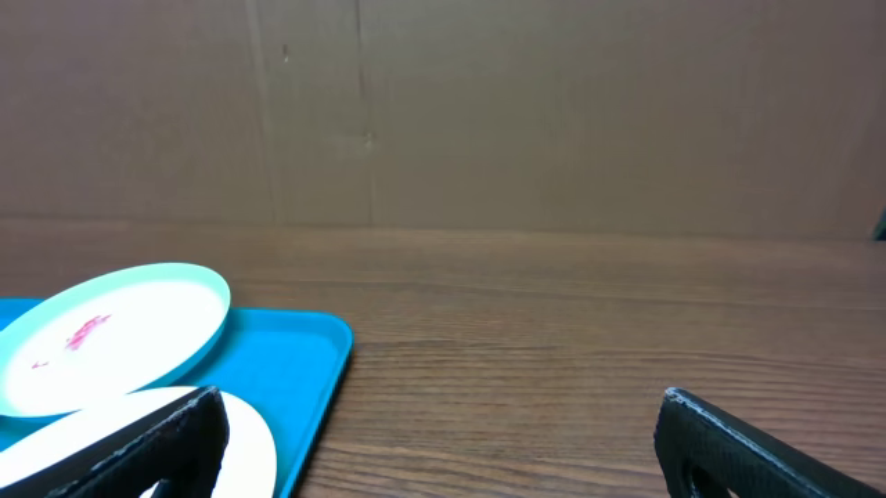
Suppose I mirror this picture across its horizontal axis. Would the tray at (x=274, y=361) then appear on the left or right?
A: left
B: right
A

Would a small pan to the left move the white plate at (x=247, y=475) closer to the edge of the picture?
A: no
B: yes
A

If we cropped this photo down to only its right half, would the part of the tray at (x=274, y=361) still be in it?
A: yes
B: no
B

